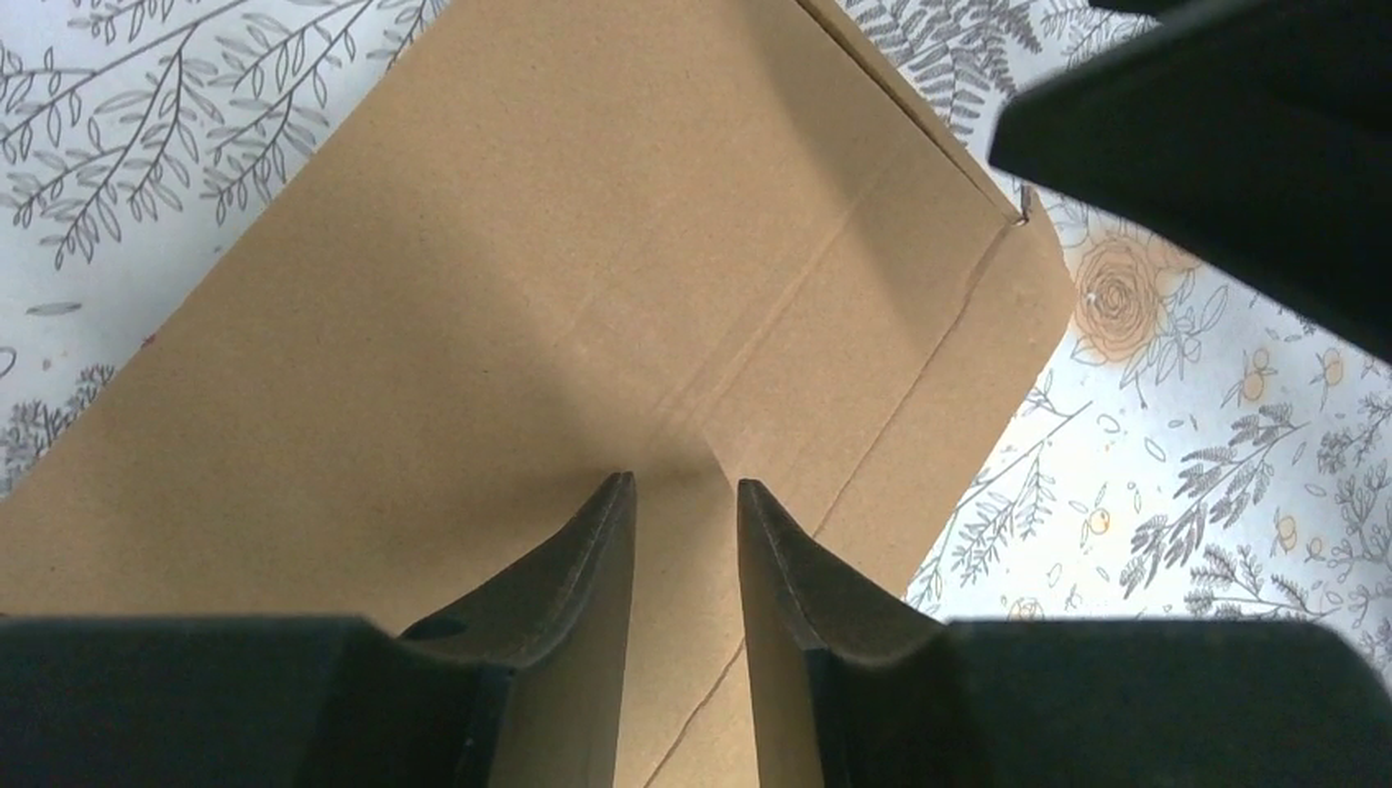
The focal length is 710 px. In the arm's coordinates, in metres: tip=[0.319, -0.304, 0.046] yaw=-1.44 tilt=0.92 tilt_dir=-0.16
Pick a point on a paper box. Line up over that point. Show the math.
Paper box: at (645, 250)
Spot straight below the gripper: (679, 486)
Offset right in the picture ≈ -0.008 m
Offset up in the picture ≈ 0.052 m
Picture right, in the arm's axes = (cos(yaw), sin(yaw)) = (cos(-1.44), sin(-1.44)) = (0.130, -0.991)
Picture up, in the arm's axes = (-sin(yaw), cos(yaw)) = (0.991, 0.130)
Move = offset right × picture right + offset up × picture up = -0.008 × (0.130, -0.991) + 0.052 × (0.991, 0.130) = (0.050, 0.015) m
Target = tip + move = (0.319, -0.304) + (0.050, 0.015) = (0.369, -0.289) m
Distance to move = √(0.050² + 0.015²) = 0.052 m
Lined up before the move (within 0.02 m)? 0.052 ≥ 0.02, so no
